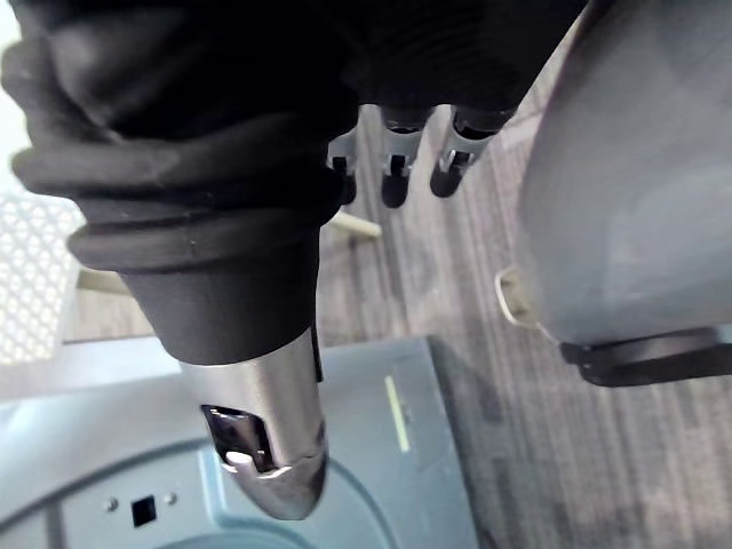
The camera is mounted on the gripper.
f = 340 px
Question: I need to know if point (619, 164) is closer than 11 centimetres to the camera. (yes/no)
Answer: Yes.

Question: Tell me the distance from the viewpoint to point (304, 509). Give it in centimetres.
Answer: 8.9 centimetres.

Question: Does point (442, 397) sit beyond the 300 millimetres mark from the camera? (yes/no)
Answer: Yes.

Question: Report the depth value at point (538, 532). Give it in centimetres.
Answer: 47.4 centimetres.

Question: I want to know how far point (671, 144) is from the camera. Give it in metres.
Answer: 0.066 metres.

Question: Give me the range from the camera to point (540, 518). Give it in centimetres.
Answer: 47.2 centimetres.

